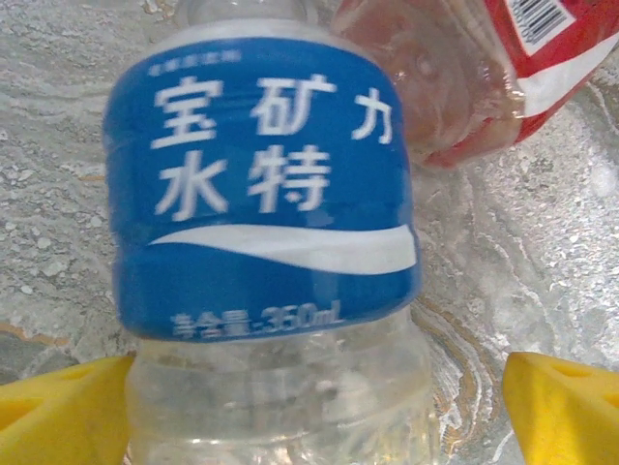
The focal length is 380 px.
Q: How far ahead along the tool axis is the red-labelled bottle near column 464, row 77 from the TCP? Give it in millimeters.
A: 16 millimeters
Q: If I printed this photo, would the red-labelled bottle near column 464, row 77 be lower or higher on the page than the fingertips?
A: Higher
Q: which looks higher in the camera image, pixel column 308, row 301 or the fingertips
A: Pixel column 308, row 301
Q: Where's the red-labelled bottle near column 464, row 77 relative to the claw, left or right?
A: Right
